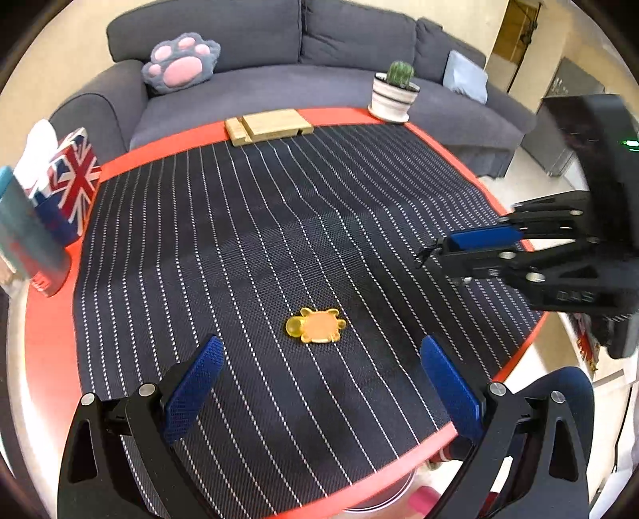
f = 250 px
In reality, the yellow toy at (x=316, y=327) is 1 inch wide.
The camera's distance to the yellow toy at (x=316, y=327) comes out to 7 inches.
